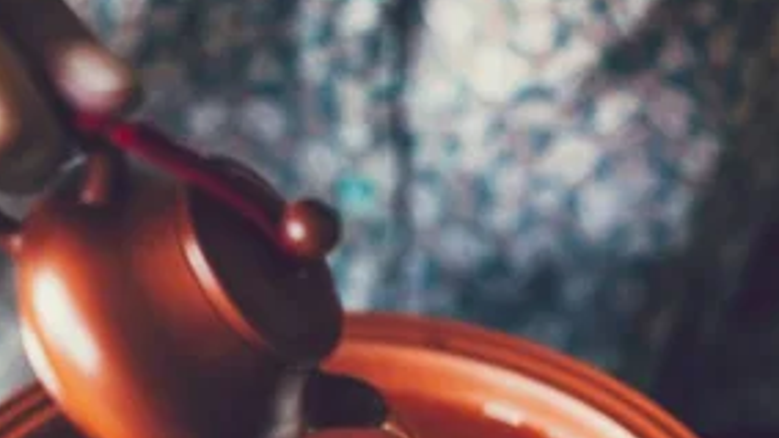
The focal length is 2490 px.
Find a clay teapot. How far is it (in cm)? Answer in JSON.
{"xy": [177, 307], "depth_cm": 51.2}
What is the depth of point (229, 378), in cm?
51.6
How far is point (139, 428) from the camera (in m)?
0.522
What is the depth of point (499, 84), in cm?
75.7
